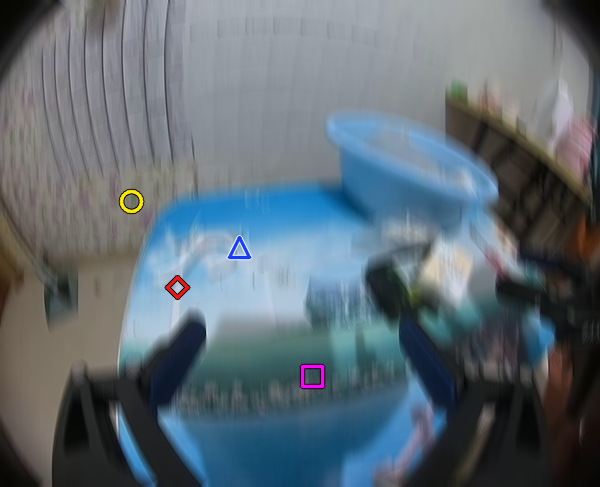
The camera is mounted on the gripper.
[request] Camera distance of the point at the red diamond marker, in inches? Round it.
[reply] 8 inches
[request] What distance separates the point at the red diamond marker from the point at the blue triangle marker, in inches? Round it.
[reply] 3 inches
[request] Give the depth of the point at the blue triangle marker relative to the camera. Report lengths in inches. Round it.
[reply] 9 inches
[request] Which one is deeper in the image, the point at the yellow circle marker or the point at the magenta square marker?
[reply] The point at the yellow circle marker
